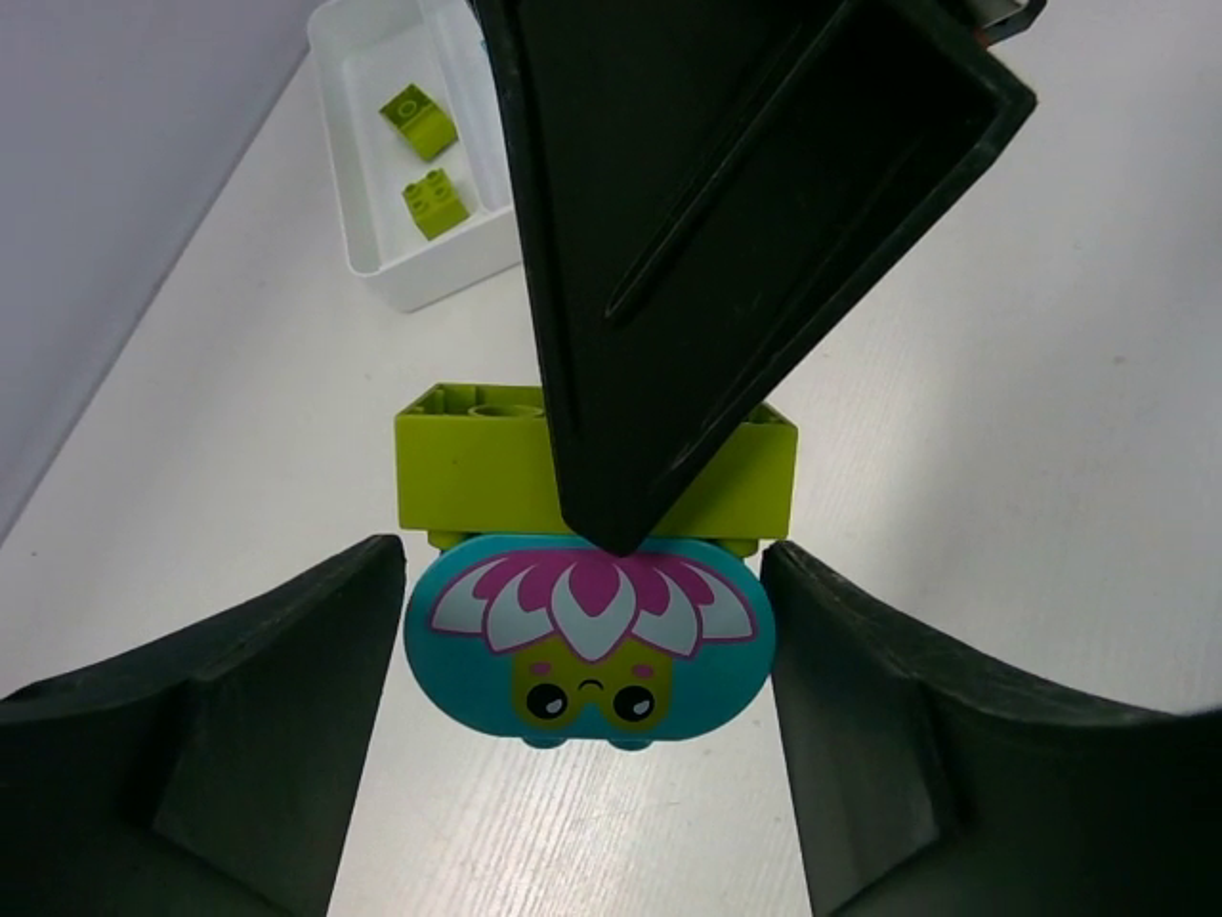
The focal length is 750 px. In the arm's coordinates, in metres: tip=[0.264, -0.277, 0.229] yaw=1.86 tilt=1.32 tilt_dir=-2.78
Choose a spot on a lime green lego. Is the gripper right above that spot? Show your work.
Lime green lego: pixel (413, 113)
Going straight down, the gripper lands at: (575, 555)
Error right in the image ≈ -0.179 m
Error up in the image ≈ 0.378 m
Image right, in the arm's axes = (cos(yaw), sin(yaw)) = (cos(1.86), sin(1.86)) = (-0.285, 0.958)
Image up, in the arm's axes = (-sin(yaw), cos(yaw)) = (-0.958, -0.285)
Move = error right × image right + error up × image up = -0.179 × (-0.285, 0.958) + 0.378 × (-0.958, -0.285) = (-0.311, -0.279) m
Target = tip + move = (0.264, -0.277) + (-0.311, -0.279) = (-0.047, -0.556) m
Distance to move = √((-0.311)² + (-0.279)²) = 0.418 m
Lined up (within 0.02 m)? 0.418 ≥ 0.02, so no
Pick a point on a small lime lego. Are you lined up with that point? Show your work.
Small lime lego: pixel (434, 205)
Going straight down, the gripper lands at: (575, 555)
Error right in the image ≈ -0.158 m
Error up in the image ≈ 0.296 m
Image right, in the arm's axes = (cos(yaw), sin(yaw)) = (cos(1.86), sin(1.86)) = (-0.285, 0.958)
Image up, in the arm's axes = (-sin(yaw), cos(yaw)) = (-0.958, -0.285)
Move = error right × image right + error up × image up = -0.158 × (-0.285, 0.958) + 0.296 × (-0.958, -0.285) = (-0.239, -0.236) m
Target = tip + move = (0.264, -0.277) + (-0.239, -0.236) = (0.025, -0.513) m
Distance to move = √((-0.239)² + (-0.236)²) = 0.336 m
Lined up (within 0.02 m)? 0.336 ≥ 0.02, so no
